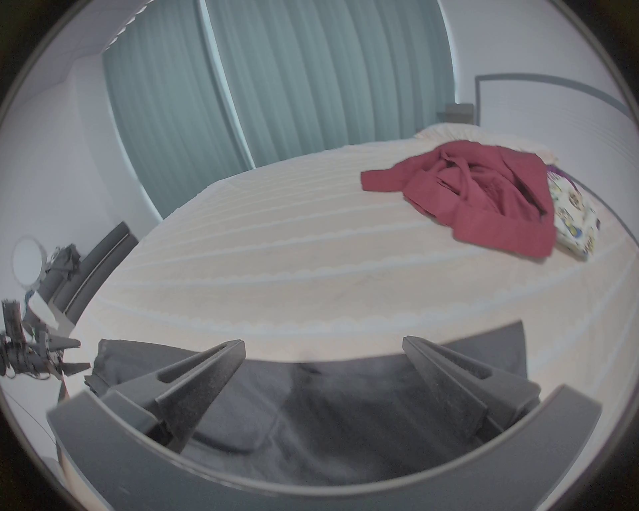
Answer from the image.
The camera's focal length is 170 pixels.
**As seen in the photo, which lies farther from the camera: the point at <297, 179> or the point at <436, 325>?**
the point at <297, 179>

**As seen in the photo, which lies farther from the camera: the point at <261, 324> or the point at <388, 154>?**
the point at <388, 154>

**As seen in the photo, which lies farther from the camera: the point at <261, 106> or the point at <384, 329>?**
the point at <261, 106>

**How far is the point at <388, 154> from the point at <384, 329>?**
about 69.7 cm

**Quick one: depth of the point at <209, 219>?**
about 50.7 cm

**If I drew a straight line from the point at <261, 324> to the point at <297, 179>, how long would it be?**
about 52.5 cm

